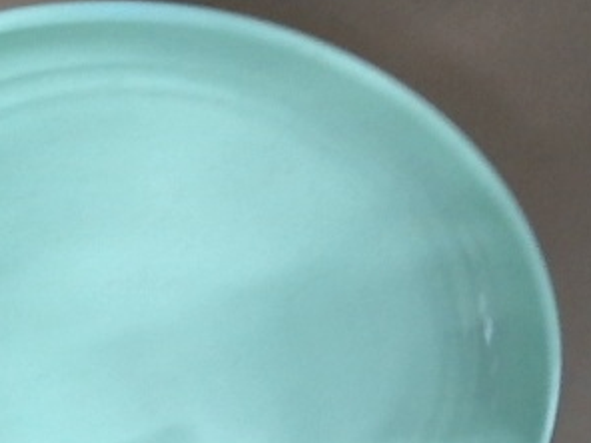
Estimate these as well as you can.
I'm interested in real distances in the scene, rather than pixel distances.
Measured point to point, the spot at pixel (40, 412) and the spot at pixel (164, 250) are 0.053 metres apart.
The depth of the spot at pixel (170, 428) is 0.193 metres.
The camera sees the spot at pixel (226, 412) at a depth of 0.194 metres.
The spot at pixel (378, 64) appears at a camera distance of 0.171 metres.
